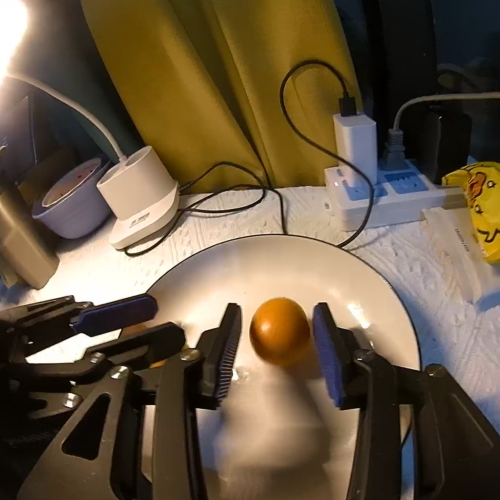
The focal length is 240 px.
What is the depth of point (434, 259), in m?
0.157
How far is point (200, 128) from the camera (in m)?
0.230
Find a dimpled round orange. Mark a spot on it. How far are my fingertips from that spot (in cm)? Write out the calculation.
Where the fingertips would meet: at (279, 312), depth ~ 12.9 cm
Dimpled round orange: at (279, 328), depth ~ 11.0 cm
Ahead = object depth - fingertip depth = 11.0 - 12.9 = -1.9 cm
Right of the fingertips ~ 0.0 cm
Down from the fingertips ~ 0.3 cm
Distance = sqrt(ahead**2 + right**2 + down**2) = sqrt((-1.9)**2 + 0.0**2 + 0.3**2) = 1.9 cm
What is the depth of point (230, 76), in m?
0.187
